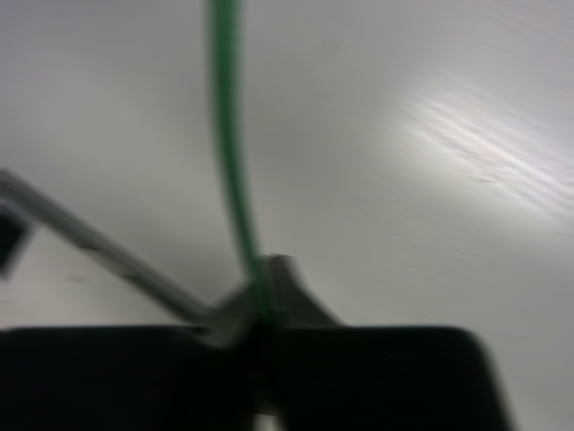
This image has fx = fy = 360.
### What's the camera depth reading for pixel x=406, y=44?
Roughly 0.216 m.

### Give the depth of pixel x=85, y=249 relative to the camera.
Roughly 0.252 m.

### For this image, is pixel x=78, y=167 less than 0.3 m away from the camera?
Yes.

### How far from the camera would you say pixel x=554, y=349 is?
Roughly 0.212 m.

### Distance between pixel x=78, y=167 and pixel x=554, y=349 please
Roughly 0.332 m.

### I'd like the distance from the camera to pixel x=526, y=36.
Roughly 0.207 m.

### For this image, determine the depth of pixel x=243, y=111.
Roughly 0.231 m.

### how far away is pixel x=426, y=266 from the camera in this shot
Roughly 0.220 m.

